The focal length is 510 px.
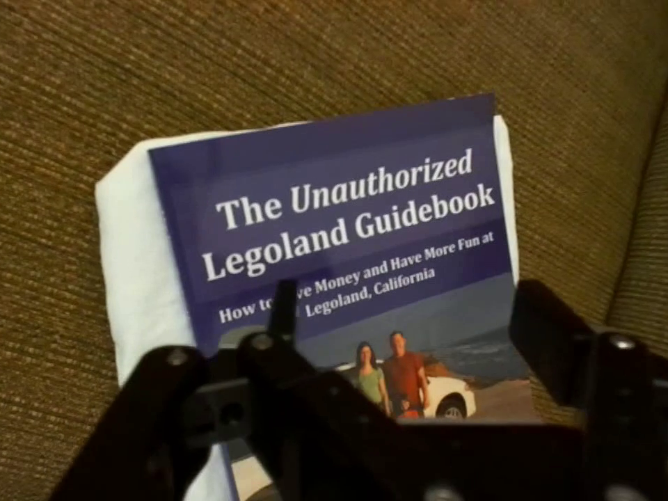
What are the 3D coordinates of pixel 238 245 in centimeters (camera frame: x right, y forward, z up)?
(-3.7, 19.6, 0.2)

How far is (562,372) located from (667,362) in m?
0.02

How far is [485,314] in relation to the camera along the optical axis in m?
0.25

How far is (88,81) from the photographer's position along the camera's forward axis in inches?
7.38

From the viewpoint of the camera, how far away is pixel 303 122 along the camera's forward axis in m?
0.22

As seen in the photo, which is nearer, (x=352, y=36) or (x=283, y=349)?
(x=283, y=349)

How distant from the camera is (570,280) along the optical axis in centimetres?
30.1

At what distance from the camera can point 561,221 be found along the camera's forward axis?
29.2 centimetres

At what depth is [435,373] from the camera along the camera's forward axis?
239mm

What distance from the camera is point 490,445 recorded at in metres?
0.09

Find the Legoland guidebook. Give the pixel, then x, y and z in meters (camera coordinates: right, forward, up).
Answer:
(363, 257), at (0.012, 0.219, -0.003)

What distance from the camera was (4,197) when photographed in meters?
0.18

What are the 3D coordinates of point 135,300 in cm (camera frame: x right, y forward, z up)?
(-7.3, 18.5, -1.8)

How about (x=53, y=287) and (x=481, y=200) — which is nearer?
(x=53, y=287)

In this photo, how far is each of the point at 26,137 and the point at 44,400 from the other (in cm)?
10.2

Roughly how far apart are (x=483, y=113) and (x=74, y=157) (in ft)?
0.58

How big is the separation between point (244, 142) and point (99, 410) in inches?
4.91

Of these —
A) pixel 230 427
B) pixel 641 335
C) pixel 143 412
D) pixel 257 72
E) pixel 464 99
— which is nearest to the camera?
pixel 143 412
